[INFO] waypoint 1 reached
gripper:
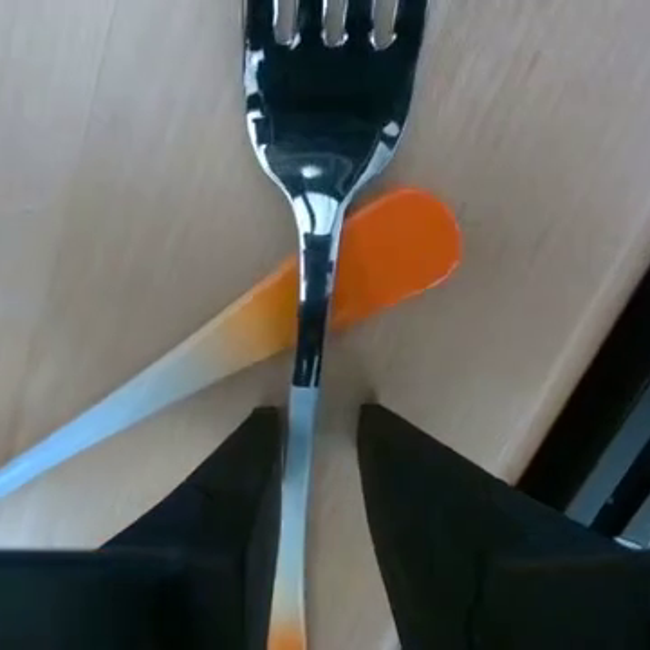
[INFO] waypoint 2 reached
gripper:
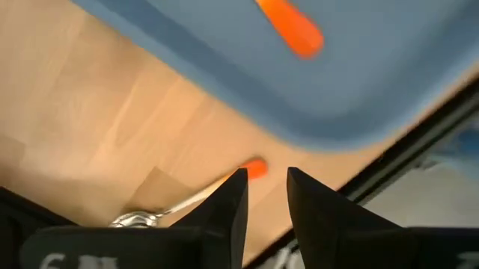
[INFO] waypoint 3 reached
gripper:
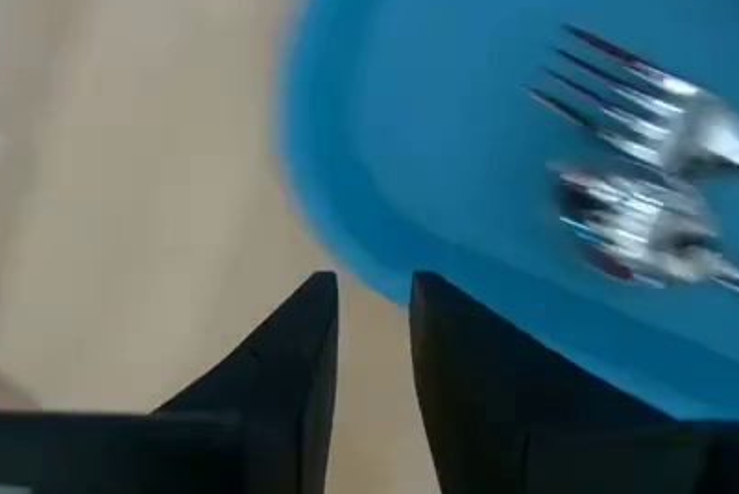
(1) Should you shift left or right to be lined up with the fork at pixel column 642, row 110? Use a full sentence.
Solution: To grasp the fork at pixel column 642, row 110, the jaws have to slide right.
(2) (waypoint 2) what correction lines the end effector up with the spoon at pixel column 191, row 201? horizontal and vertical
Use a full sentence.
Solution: The in-plane displacement between the gripper axis and the spoon at pixel column 191, row 201 amounts to 5.9 cm left and 8.2 cm down.
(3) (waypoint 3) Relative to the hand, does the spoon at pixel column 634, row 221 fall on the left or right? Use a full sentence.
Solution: To center on the spoon at pixel column 634, row 221, the arm must translate right.
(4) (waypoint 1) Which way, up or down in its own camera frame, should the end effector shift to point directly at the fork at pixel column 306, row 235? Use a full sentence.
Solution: For the jaws to point directly at the fork at pixel column 306, row 235, the camera frame direction is up.
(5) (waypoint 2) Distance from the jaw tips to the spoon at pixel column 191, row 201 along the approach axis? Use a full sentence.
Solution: The forward offset of the spoon at pixel column 191, row 201 from the gripper's fingertips along the approach axis is 10.0 cm.
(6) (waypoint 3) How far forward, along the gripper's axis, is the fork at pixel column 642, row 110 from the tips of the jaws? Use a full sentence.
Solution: Depth-wise, along the approach, the fork at pixel column 642, row 110 lies in front of the fingers by 9.1 cm.
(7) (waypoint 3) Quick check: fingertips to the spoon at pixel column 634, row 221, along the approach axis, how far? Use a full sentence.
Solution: The forward offset of the spoon at pixel column 634, row 221 from the gripper's fingertips along the approach axis is 8.2 cm.
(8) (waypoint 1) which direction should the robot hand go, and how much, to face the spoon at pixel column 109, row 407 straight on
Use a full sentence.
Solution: For a straight-on approach to the spoon at pixel column 109, row 407, shift the end effector 3.9 cm left and 0.2 cm up.
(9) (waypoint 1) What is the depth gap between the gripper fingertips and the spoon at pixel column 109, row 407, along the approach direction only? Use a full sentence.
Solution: The forward distance from the fingertips along the gripper's axis to the spoon at pixel column 109, row 407 is 0.6 cm.
